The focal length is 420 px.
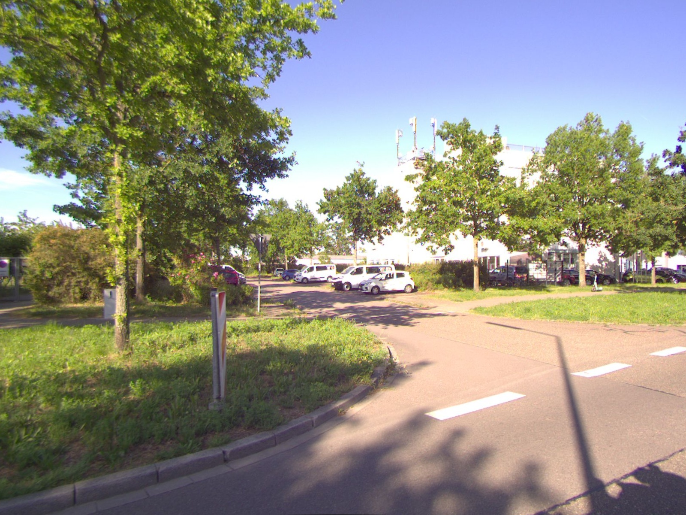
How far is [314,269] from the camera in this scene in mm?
47488

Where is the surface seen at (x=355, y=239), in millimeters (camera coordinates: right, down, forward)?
(1070, -1517, 36478)

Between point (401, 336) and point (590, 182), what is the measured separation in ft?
81.0

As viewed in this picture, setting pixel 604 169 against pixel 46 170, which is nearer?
pixel 46 170

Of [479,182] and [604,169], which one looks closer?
[479,182]

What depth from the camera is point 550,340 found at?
907 centimetres

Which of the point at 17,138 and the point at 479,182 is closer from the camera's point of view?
the point at 17,138

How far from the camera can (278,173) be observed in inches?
641

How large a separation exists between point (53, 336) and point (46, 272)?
8028mm

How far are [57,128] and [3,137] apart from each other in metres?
9.16

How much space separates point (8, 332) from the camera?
8282mm

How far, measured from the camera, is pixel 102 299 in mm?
12345

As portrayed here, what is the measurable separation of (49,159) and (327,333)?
40.6 feet

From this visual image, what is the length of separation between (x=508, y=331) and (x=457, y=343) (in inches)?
93.1

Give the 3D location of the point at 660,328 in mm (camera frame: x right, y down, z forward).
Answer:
(8258, 1780, 11007)

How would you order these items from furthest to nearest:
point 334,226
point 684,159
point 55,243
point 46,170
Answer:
point 334,226 → point 684,159 → point 46,170 → point 55,243

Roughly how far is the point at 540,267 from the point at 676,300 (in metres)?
16.8

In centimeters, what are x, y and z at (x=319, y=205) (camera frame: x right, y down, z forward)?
(-202, -433, 3652)

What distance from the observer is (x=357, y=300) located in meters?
20.7

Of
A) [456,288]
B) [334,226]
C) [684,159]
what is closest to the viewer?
[684,159]

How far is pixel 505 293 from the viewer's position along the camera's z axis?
22.7m

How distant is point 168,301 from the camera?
15341 millimetres

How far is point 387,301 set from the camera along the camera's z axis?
21.4m
